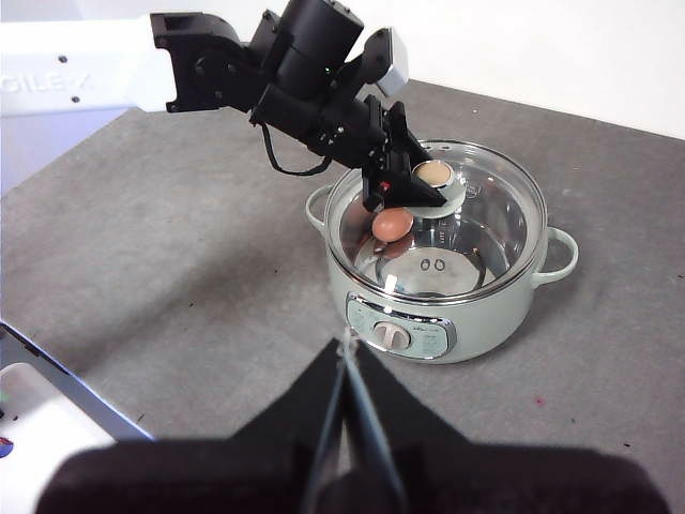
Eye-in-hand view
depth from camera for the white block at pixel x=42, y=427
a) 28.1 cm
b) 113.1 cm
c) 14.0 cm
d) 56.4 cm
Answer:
d
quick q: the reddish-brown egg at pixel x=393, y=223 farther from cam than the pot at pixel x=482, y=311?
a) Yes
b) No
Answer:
a
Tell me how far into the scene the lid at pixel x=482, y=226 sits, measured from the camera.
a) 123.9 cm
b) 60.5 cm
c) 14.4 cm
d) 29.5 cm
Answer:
b
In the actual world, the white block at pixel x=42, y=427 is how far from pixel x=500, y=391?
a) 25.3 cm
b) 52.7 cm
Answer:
b
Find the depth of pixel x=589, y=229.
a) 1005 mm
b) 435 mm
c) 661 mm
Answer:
c
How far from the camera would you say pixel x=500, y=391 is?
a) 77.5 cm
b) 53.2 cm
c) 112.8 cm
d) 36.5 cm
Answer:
b
